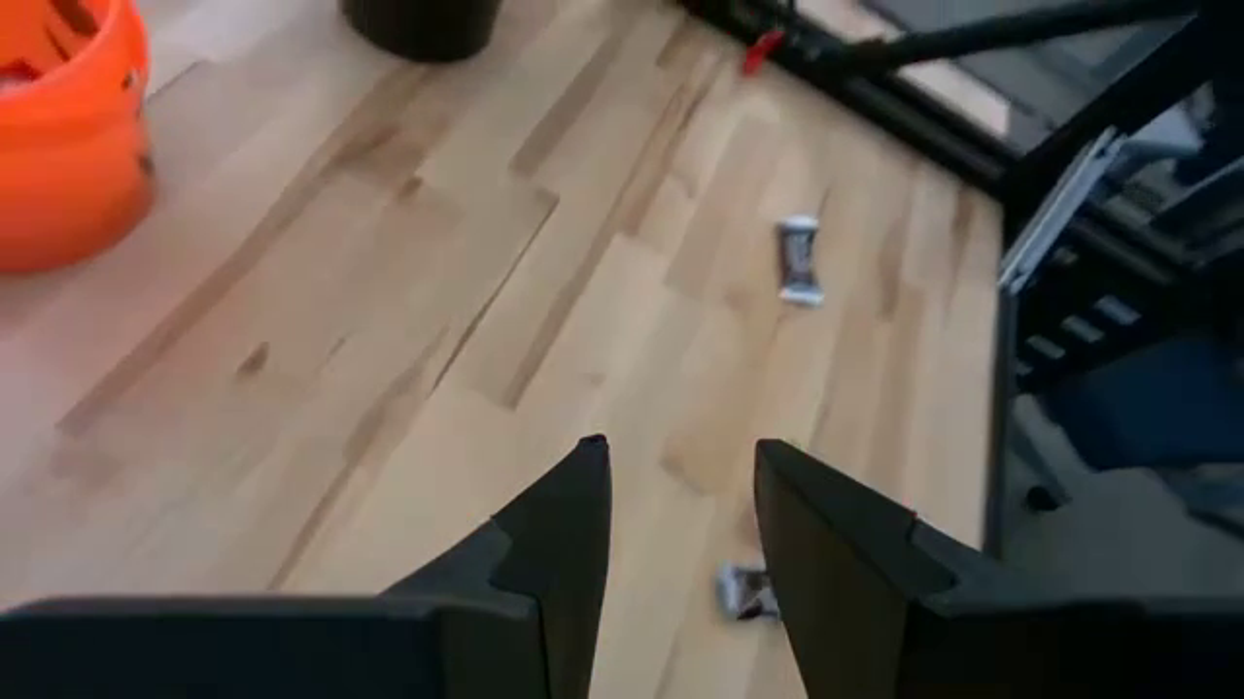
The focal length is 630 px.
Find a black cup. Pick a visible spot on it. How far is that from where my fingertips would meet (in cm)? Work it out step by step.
Where the fingertips would meet: pixel (685, 465), depth ≈ 11.0 cm
Black cup: pixel (430, 30), depth ≈ 42.2 cm
Forward = object depth - fingertip depth = 42.2 - 11.0 = 31.2 cm
Right of the fingertips ≈ -14.3 cm
Down from the fingertips ≈ -23.9 cm
Straight-line distance = sqrt(forward^2 + right^2 + down^2) = sqrt(31.2^2 + (-14.3)^2 + (-23.9)^2) = 41.8 cm
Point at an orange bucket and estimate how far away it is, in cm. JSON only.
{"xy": [74, 156], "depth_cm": 25.5}
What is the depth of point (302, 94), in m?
0.400
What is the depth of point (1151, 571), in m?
1.639
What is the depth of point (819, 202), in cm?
52.7
